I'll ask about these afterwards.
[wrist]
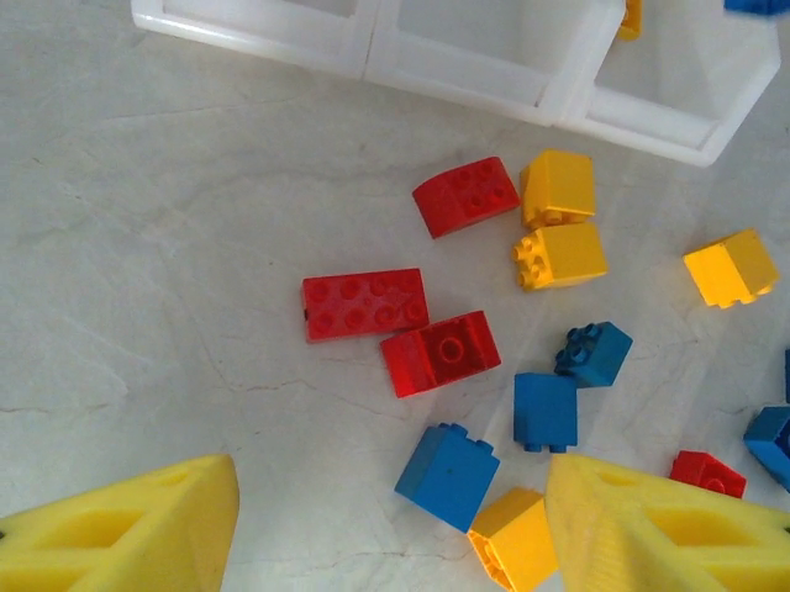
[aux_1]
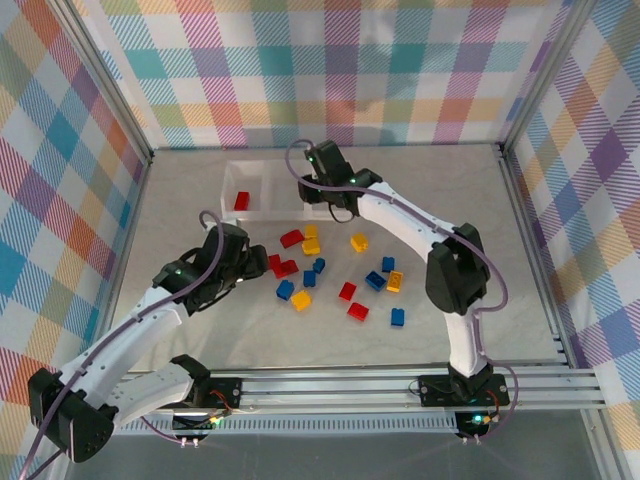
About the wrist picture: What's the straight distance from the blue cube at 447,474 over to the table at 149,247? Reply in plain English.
The distance is about 19 centimetres.
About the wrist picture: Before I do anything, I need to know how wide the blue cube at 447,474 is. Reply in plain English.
roughly 4 centimetres
